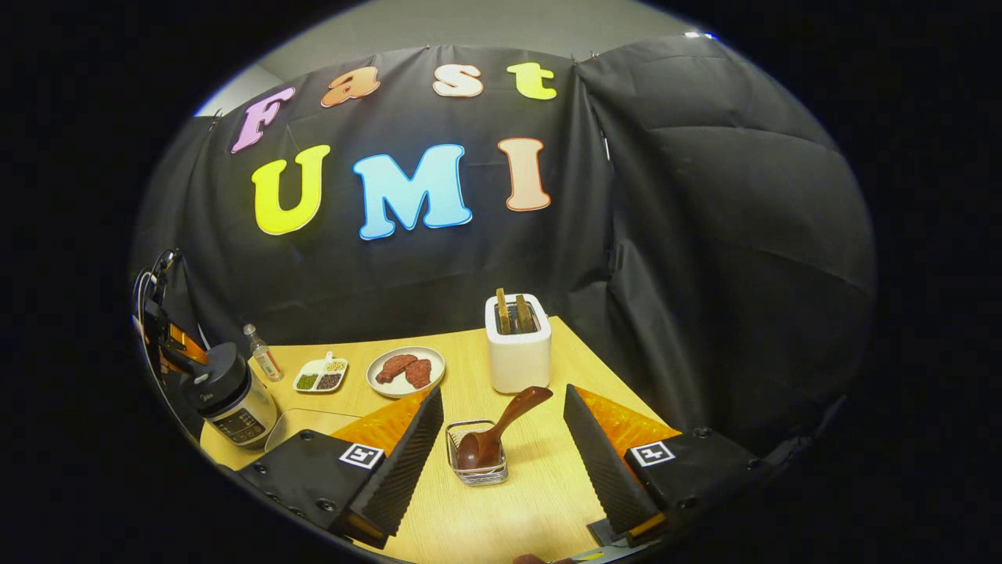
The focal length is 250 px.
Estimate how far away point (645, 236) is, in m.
0.77
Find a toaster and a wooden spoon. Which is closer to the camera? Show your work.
Toaster: at (518, 345), depth ≈ 42.8 cm
Wooden spoon: at (522, 406), depth ≈ 25.0 cm
Depths: 25.0 < 42.8
Answer: wooden spoon
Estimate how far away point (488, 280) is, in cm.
84.5
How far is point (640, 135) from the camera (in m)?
0.63
